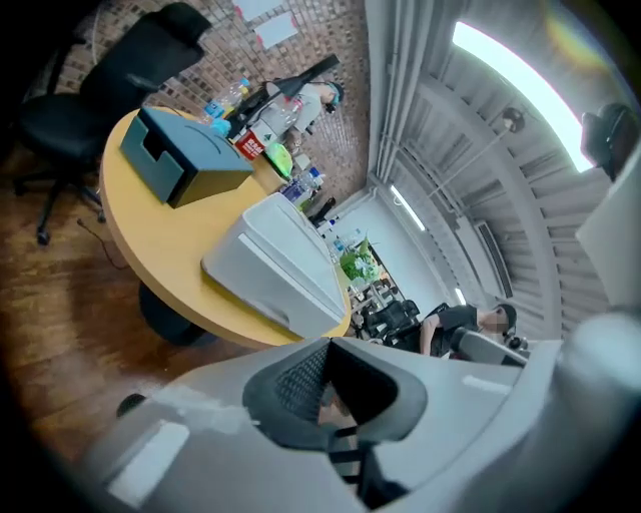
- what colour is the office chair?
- black
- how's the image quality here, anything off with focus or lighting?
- It's brightly lit by overhead strip lights, with strong fisheye distortion, dark corners and some blur in the near foreground.
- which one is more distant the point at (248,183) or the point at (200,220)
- the point at (248,183)
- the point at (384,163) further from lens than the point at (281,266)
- yes
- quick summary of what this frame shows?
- A tilted fisheye view of a workspace with a wooden-topped table holding a dark box, a pale bin and assorted clutter, with an office chair on one side and a person in a cap in the background.
